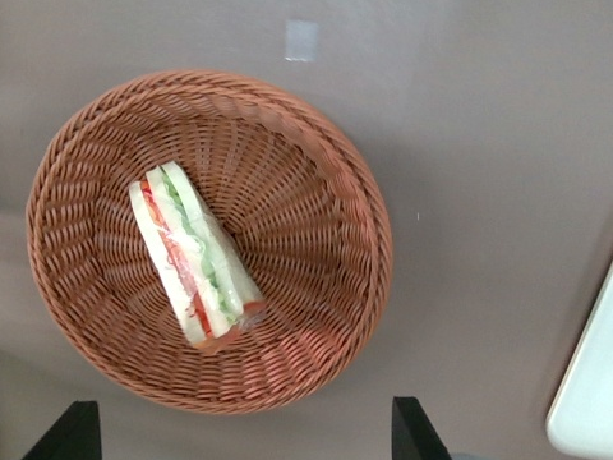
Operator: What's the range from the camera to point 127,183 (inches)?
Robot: 16.5
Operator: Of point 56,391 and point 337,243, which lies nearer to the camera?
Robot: point 337,243
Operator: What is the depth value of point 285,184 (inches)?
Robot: 16.4
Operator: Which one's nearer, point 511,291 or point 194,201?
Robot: point 194,201
